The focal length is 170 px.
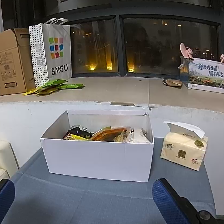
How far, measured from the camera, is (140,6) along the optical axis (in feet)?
2.977

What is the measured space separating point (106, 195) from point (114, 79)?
0.776 m

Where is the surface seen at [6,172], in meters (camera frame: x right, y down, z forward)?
(-0.644, 0.361, 0.821)

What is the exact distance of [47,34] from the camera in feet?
2.853

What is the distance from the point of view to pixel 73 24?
42.47 inches

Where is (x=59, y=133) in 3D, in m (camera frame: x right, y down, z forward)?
(-0.171, 0.070, 0.520)

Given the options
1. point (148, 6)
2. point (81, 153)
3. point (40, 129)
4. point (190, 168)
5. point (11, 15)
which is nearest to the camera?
point (81, 153)

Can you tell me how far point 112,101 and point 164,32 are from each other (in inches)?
27.32

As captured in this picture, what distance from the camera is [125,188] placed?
0.389 m

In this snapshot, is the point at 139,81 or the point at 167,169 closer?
the point at 167,169

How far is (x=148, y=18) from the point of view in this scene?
0.958 meters

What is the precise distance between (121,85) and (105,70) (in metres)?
0.342

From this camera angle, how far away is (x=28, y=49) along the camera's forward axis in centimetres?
84.6

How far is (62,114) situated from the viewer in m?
0.548

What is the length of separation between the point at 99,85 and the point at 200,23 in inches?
32.51

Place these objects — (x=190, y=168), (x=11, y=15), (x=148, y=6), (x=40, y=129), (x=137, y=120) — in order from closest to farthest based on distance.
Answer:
1. (x=190, y=168)
2. (x=137, y=120)
3. (x=40, y=129)
4. (x=148, y=6)
5. (x=11, y=15)

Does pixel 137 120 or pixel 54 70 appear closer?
pixel 137 120

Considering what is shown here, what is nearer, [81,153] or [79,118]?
[81,153]

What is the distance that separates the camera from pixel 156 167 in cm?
46.3

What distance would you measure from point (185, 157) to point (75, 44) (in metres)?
1.049

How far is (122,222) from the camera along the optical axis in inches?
11.60

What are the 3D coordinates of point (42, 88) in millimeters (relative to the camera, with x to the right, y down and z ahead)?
(-339, -124, 771)

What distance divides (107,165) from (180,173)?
220 millimetres
